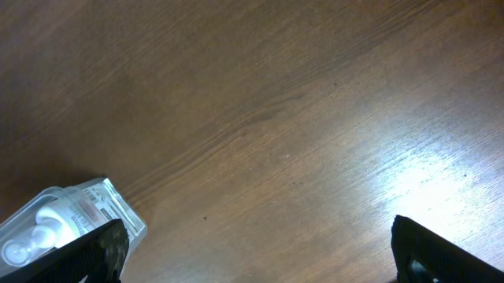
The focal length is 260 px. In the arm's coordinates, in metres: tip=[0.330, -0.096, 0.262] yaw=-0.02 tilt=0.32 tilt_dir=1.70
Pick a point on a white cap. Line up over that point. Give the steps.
White cap: at (34, 242)
Going straight down, the gripper lands at: (259, 143)
Offset right in the picture: about -0.241 m
Offset up in the picture: about -0.098 m
Picture right, in the arm's axes = (cos(yaw), sin(yaw)) = (cos(-0.02), sin(-0.02)) = (1.000, -0.020)
Picture up, in the arm's axes = (-sin(yaw), cos(yaw)) = (0.020, 1.000)
Move = offset right * picture right + offset up * picture up = -0.241 * (1.000, -0.020) + (-0.098) * (0.020, 1.000) = (-0.243, -0.093) m
Target = tip + move = (0.330, -0.096) + (-0.243, -0.093) = (0.087, -0.189) m
Distance to move = sqrt((-0.243)^2 + (-0.093)^2) = 0.260 m
Lined up already (within 0.02 m)? 0.260 >= 0.02, so no
